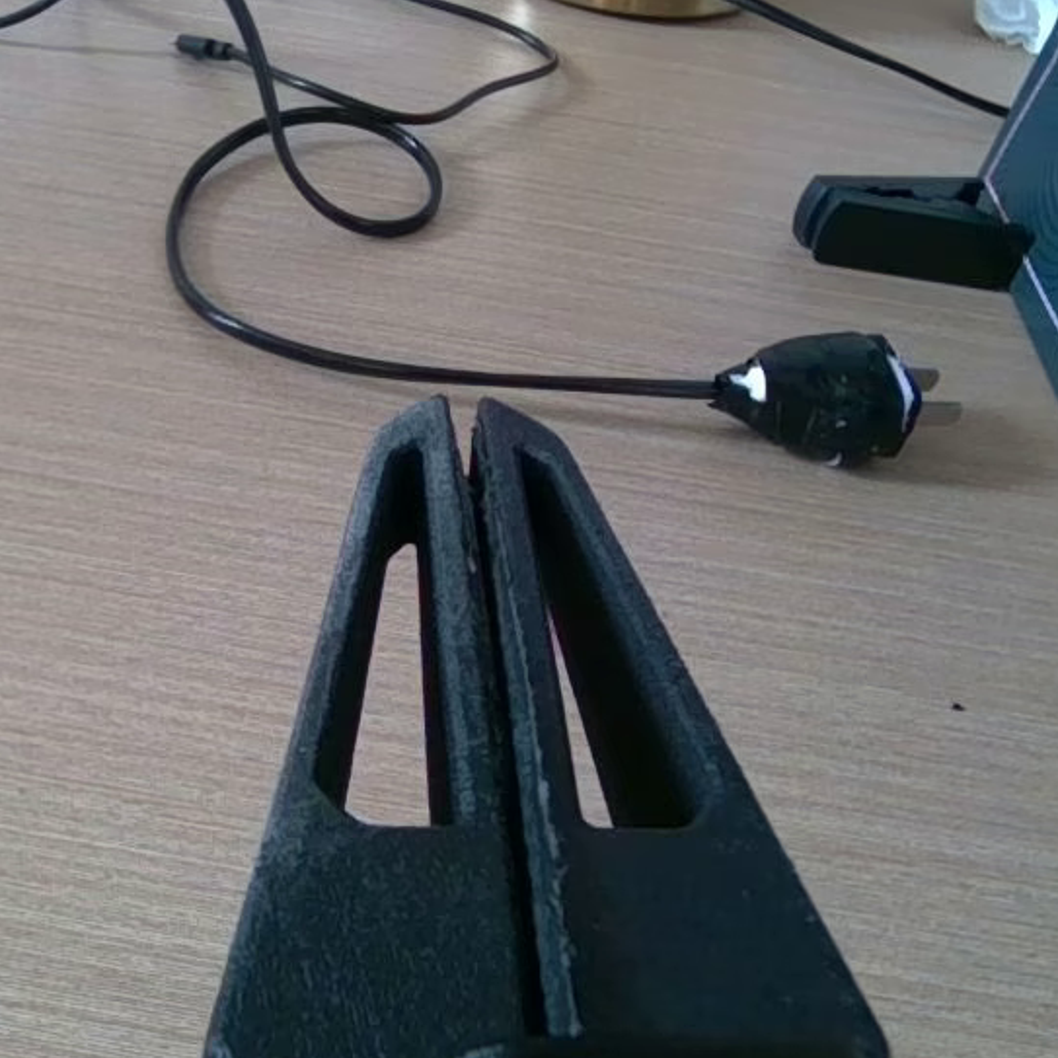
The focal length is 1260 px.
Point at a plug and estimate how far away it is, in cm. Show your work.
Location: (825, 388)
Edges: (745, 422), (935, 372)
Size in the image = √((935 - 745)² + (422 - 372)²) = 196 px
Physical size ≈ 5.1 cm
Depth = focal length × physical size / size in the image = 1260 × 5.1 / 196 = 32.8 cm
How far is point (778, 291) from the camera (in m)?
0.37
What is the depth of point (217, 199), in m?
0.37
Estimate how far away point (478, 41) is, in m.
0.48
